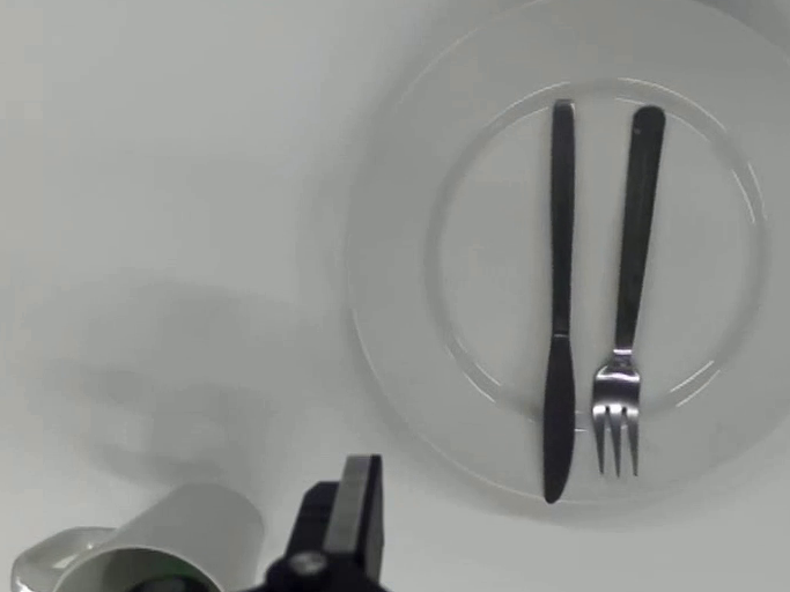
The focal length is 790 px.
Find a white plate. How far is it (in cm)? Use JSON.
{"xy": [606, 47], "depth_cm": 38.2}
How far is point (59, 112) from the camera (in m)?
0.400
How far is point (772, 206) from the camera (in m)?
0.404
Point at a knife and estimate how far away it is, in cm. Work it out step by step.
Location: (560, 350)
Edges: (558, 101), (558, 497)
Span in pixels = 497 - 101 = 396 px
Physical span ≈ 20.3 cm
Depth = focal length · physical span / span in pixels = 790 · 20.3 / 396 = 40.5 cm
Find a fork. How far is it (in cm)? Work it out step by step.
Location: (617, 379)
Edges: (613, 462), (640, 108)
Span in pixels = √((640 - 613)² + (462 - 108)²) = 355 px
Physical span ≈ 18.3 cm
Depth = focal length · physical span / span in pixels = 790 · 18.3 / 355 = 40.7 cm
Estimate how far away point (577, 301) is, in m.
0.418
